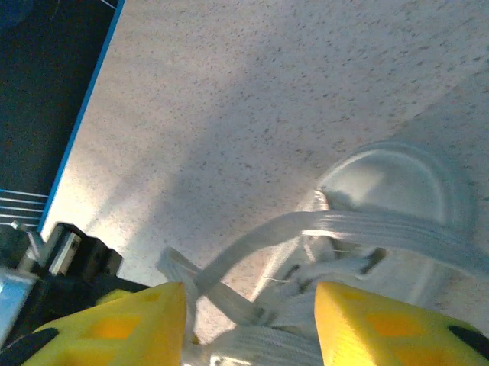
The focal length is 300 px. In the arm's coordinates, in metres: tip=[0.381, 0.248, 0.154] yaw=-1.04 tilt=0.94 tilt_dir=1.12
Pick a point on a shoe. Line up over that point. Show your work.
Shoe: pixel (383, 226)
Spot straight below the gripper: (378, 282)
Gap right in the image ≈ 0.021 m
Gap up in the image ≈ 0.030 m
Image right, in the arm's axes = (cos(yaw), sin(yaw)) = (cos(-1.04), sin(-1.04)) = (0.506, -0.862)
Image up, in the arm's axes = (-sin(yaw), cos(yaw)) = (0.862, 0.506)
Move = gap right × image right + gap up × image up = 0.021 × (0.506, -0.862) + 0.030 × (0.862, 0.506) = (0.036, -0.003) m
Goal = tip + move = (0.381, 0.248) + (0.036, -0.003) = (0.417, 0.245) m
Length of the move = √(0.036² + (-0.003)²) = 0.036 m
Lined up before the move (within 0.02 m)? 0.036 ≥ 0.02, so no
